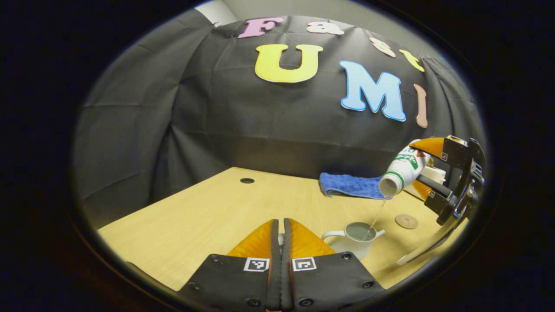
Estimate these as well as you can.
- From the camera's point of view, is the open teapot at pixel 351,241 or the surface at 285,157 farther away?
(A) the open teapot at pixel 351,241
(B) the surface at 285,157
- B
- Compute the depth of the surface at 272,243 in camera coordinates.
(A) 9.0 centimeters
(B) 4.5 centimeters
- A
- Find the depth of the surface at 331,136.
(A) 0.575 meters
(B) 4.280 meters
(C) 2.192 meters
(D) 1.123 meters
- A
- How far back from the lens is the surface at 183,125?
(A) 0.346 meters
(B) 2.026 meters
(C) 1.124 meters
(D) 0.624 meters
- D
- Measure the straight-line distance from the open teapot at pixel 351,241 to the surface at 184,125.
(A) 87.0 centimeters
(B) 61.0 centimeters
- A
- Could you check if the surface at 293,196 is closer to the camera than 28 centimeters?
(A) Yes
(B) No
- B
